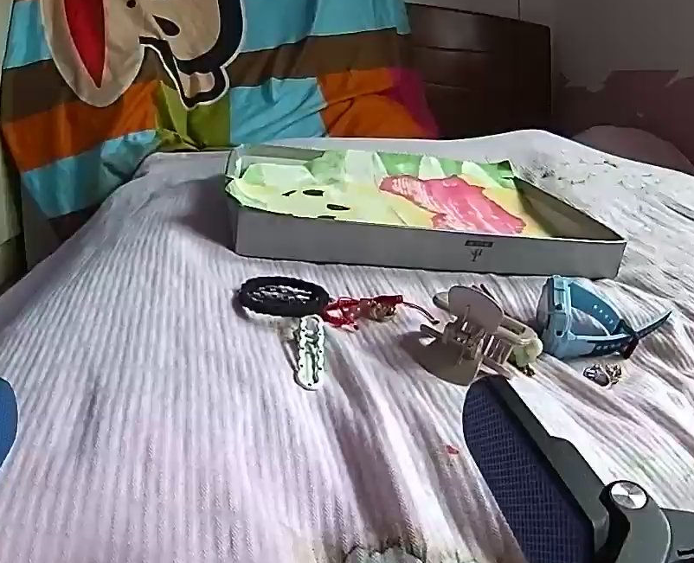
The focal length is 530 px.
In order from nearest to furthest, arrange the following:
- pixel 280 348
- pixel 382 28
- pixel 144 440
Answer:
1. pixel 144 440
2. pixel 280 348
3. pixel 382 28

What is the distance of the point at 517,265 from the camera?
41.4 cm

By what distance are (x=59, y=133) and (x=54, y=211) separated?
0.743 ft

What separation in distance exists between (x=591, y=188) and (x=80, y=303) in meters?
0.614

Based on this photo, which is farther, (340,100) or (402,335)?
(340,100)

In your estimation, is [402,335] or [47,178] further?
[47,178]

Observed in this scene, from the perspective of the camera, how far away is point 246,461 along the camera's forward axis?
0.188 meters

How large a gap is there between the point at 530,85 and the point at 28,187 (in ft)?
5.962

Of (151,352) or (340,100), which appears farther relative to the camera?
(340,100)

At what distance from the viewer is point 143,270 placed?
297mm

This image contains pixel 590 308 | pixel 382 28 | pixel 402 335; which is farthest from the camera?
pixel 382 28

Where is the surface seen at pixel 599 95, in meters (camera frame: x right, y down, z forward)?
(0.946, -0.629, 1.693)

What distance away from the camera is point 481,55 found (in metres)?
1.840

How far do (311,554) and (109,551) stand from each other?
66 mm

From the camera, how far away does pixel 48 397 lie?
18.4 centimetres

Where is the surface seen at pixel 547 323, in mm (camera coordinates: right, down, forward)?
(136, 30, 341)

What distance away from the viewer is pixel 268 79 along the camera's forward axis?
4.869ft

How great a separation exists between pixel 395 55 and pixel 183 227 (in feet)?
4.905

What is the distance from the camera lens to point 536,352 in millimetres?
312

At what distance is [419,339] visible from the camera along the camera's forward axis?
30.8 cm

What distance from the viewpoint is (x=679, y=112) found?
1.287 metres

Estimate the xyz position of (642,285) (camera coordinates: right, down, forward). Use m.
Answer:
(0.269, 0.010, 0.428)

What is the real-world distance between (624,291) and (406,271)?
0.193 metres
